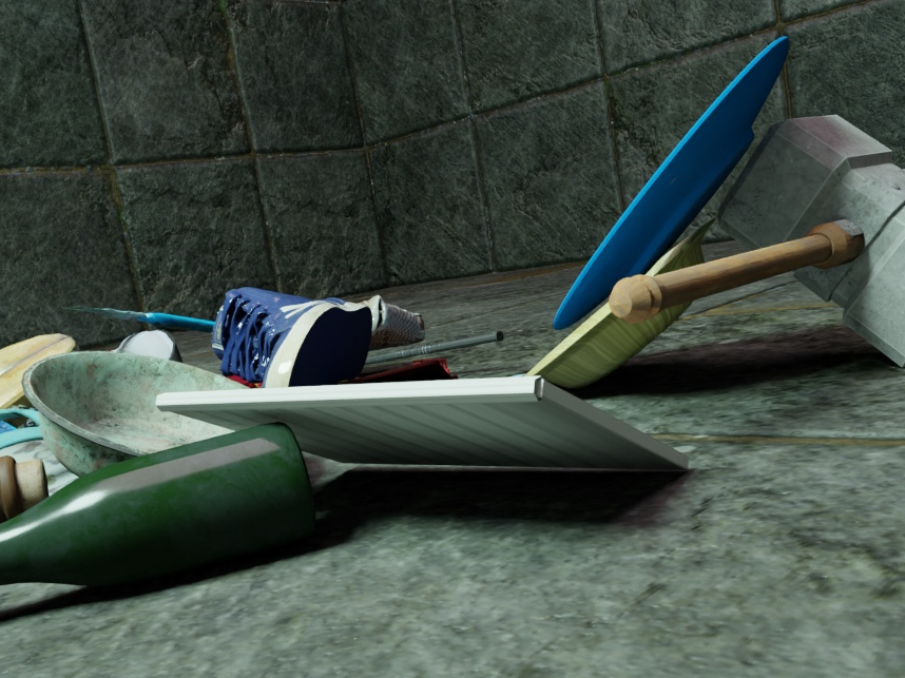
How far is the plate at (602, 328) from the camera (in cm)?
70.3
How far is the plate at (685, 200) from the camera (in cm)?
62.2
